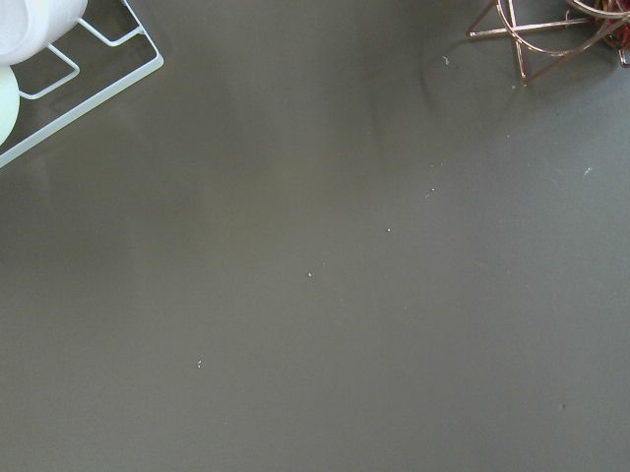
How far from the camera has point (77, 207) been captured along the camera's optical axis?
35.3 cm

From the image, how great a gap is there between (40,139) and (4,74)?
0.094 m

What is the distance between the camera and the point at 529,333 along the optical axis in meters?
0.376

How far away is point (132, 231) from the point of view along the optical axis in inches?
14.00

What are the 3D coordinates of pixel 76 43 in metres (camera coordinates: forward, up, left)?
(0.351, 0.150, 0.184)

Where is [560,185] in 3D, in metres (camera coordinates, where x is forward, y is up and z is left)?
(0.380, 0.044, -0.204)

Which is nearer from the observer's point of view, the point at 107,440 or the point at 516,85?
the point at 107,440

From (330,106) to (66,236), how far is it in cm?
22.9

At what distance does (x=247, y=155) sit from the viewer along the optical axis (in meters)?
0.362

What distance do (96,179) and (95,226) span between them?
0.120 ft

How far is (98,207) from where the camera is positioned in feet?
1.161

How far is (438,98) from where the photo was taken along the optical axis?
0.373m

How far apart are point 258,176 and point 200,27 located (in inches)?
4.95

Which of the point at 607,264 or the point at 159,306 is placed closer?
the point at 159,306

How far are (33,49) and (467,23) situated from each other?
314 mm

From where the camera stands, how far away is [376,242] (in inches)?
14.53

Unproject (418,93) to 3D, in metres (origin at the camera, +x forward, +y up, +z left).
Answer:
(0.372, 0.118, -0.084)

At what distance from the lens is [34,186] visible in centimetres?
35.1

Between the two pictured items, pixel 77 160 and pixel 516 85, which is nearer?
pixel 77 160

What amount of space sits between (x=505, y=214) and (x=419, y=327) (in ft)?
0.383

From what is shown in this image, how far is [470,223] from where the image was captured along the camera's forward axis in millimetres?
374
